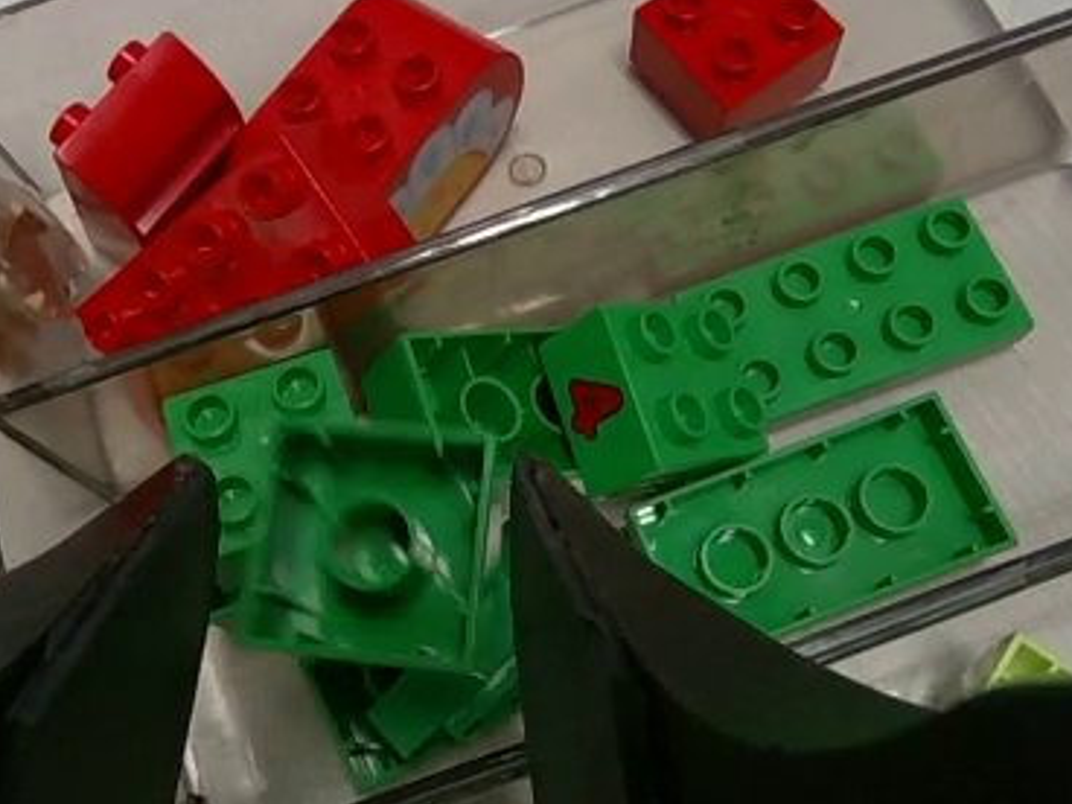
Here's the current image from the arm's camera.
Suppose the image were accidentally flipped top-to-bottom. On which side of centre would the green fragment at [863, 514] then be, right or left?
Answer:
Right
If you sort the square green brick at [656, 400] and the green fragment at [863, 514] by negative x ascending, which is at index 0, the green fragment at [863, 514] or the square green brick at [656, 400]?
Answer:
The green fragment
